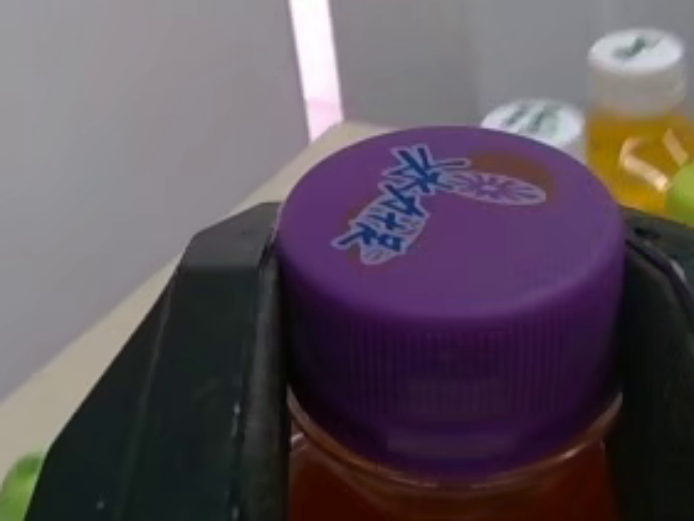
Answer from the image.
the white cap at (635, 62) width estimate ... 2.7 cm.
